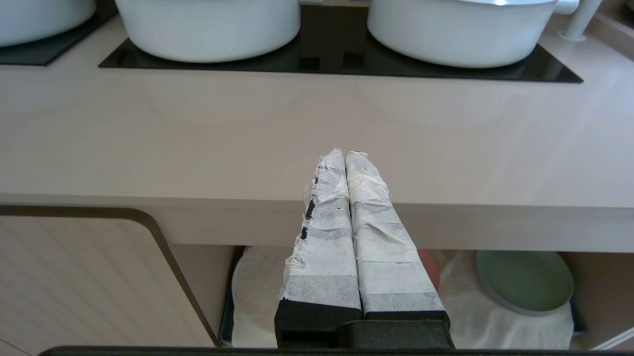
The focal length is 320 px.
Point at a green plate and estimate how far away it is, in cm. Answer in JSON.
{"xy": [525, 282], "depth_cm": 73.1}
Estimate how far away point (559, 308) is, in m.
0.684
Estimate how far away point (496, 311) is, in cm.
69.5
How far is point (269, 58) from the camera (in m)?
0.562
